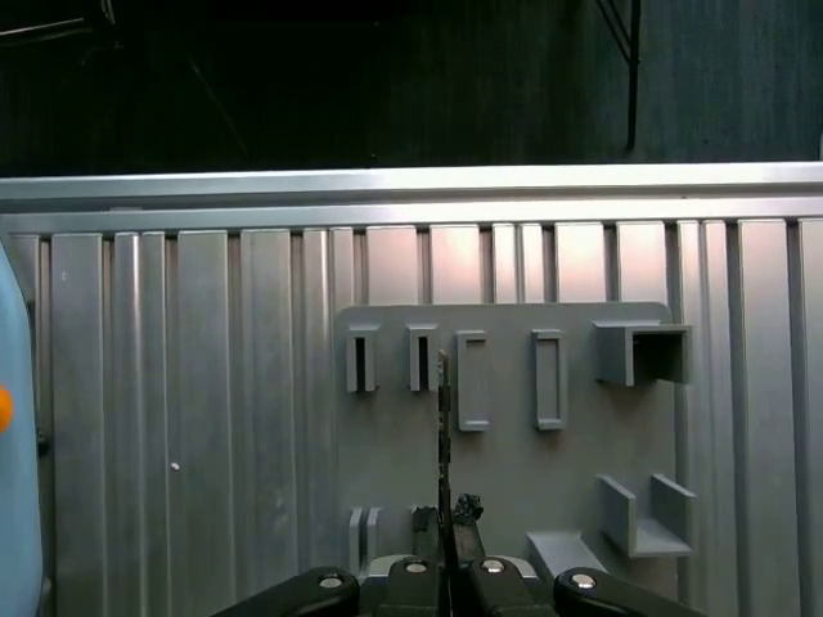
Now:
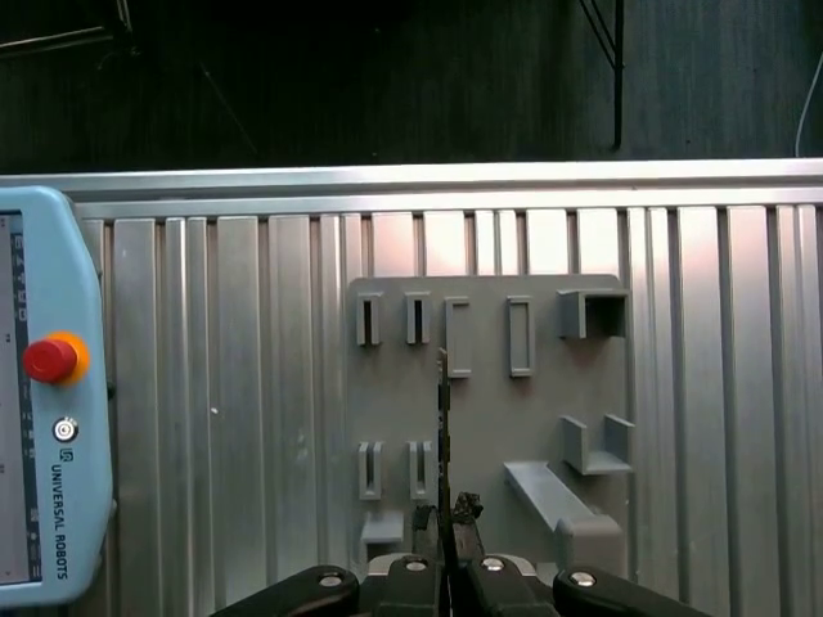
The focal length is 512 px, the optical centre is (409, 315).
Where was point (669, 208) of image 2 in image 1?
[728, 221]
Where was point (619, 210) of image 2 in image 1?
[667, 223]
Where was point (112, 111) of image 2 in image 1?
[95, 108]
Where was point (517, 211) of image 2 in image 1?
[543, 224]
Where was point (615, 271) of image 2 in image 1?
[663, 299]
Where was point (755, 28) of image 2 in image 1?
[777, 22]
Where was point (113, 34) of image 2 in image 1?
[93, 27]
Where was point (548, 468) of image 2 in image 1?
[582, 542]
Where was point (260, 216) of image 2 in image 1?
[230, 230]
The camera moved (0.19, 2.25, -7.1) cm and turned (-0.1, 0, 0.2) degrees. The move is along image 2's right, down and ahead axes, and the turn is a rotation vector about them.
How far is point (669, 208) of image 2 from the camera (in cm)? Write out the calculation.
In image 1: (728, 221)
Lens distortion: small
With the camera's turn undone = (728, 221) rotated by (0.1, 0, -0.2) degrees = (728, 219)
Disparity in x = 728 - 669 = 59 px
Pixels from centre = 728 - 409 = 319 px
Depth = (focal length × move right - pixels from centre × move ahead) / disparity = (512 × 0.19 - 319 × (-7.1)) / 59 = (97.28 - (-2264.9)) / 59 = 2362.18 / 59 = 40.0 cm
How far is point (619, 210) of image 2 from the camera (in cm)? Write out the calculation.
In image 1: (667, 223)
Lens distortion: small
With the camera's turn undone = (667, 223) rotated by (0.1, 0, -0.2) degrees = (667, 221)
Disparity in x = 667 - 619 = 48 px
Pixels from centre = 667 - 409 = 258 px
Depth = (focal length × move right - pixels from centre × move ahead) / disparity = (512 × 0.19 - 258 × (-7.1)) / 48 = (97.28 - (-1831.8)) / 48 = 1929.08 / 48 = 40.2 cm
